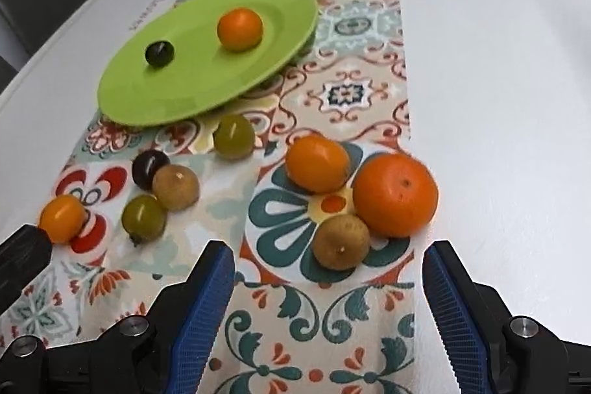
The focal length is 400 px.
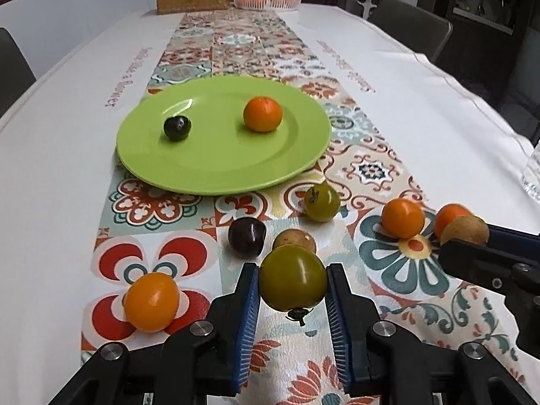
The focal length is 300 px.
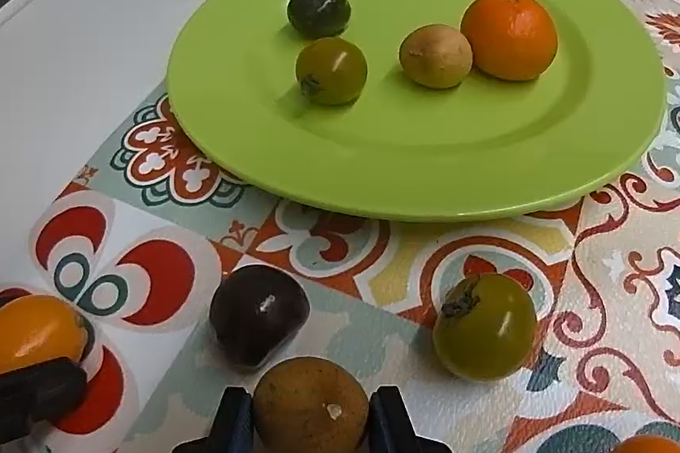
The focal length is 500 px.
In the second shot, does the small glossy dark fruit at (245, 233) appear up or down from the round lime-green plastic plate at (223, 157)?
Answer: Down.
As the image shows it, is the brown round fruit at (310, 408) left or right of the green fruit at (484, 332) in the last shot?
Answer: Left.
